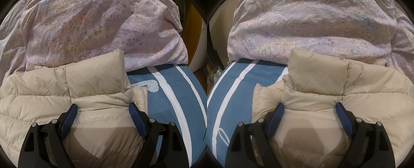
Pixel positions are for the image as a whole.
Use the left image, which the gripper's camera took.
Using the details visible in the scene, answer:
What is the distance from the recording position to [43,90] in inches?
4.40

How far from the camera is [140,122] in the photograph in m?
0.07

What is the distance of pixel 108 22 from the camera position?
0.339 feet

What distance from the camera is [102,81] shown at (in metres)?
0.10

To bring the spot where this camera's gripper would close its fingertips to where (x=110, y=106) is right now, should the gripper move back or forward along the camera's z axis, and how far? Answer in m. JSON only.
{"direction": "back", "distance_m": 0.021}

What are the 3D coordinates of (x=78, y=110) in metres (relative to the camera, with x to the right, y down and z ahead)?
(-0.039, 0.042, 0.114)

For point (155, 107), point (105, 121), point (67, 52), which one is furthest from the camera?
point (67, 52)

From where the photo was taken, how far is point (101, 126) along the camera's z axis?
0.297ft

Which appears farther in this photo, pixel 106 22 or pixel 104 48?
pixel 104 48

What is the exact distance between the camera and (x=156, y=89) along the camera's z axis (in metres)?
0.14

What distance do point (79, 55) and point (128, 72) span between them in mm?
112

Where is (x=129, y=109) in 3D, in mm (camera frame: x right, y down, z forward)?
(37, 37, 106)

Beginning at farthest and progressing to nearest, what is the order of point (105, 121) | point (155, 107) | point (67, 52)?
1. point (67, 52)
2. point (155, 107)
3. point (105, 121)

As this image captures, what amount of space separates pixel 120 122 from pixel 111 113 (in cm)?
1.7

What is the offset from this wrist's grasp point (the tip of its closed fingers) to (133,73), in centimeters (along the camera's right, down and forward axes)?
(6.8, -6.1, 4.2)

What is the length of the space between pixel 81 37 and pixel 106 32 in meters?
0.04

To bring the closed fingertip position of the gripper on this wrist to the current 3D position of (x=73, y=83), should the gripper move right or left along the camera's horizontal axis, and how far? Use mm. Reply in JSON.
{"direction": "left", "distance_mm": 45}

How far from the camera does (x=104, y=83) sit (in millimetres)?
103

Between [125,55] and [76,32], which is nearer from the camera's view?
[76,32]

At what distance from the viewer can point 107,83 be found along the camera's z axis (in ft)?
0.34

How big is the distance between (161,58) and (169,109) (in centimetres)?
11.4

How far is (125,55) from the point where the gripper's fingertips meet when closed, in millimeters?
104

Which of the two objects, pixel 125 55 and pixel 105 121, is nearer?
pixel 105 121

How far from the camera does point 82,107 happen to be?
11.4cm

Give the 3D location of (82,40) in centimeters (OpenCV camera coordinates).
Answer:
(-3.7, -7.8, 12.4)

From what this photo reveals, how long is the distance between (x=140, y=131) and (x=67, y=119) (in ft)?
0.27

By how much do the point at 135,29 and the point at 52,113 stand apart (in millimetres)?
190
